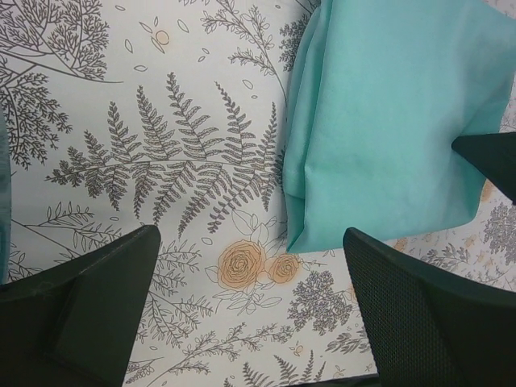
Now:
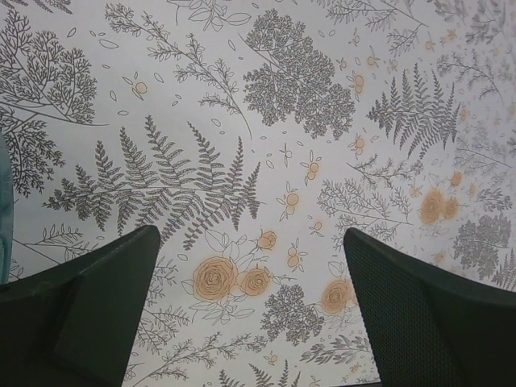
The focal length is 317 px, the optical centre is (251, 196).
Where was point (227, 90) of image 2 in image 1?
[262, 46]
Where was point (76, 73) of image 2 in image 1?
[84, 15]
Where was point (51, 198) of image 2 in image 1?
[55, 171]
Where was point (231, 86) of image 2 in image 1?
[266, 41]
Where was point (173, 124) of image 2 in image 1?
[199, 84]
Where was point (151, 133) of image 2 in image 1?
[174, 94]
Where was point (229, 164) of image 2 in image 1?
[261, 134]
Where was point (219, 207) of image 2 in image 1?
[249, 184]
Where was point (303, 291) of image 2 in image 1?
[333, 278]
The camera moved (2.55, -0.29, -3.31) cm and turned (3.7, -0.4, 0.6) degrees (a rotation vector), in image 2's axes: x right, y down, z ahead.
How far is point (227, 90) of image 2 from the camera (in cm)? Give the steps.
Match in image 1: (262, 46)
Lens distortion: small
Without the rotation = (262, 46) rotated by (-3.7, 0.4, -0.6) degrees = (262, 70)
Parallax in x = 262 - 227 = 35 px
Pixels from centre = 262 - 251 = 11 px
Depth = (focal length · move right - pixels from centre · move ahead) / parallax = (317 · 2.55 - 11 · (-3.31)) / 35 = (808.35 - (-36.41)) / 35 = 844.76 / 35 = 24.1 cm
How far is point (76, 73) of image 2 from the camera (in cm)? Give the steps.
Match in image 1: (84, 15)
Lens distortion: small
Without the rotation = (84, 15) rotated by (-3.7, 0.4, -0.6) degrees = (91, 43)
Parallax in y = 43 - 73 = -30 px
Pixels from centre = 43 - 196 = -153 px
Depth = (focal length · move down - pixels from centre · move ahead) / parallax = (317 · (-0.29) - (-153) · (-3.31)) / (-30) = (-91.93 - 506.43) / (-30) = -598.36 / (-30) = 19.9 cm
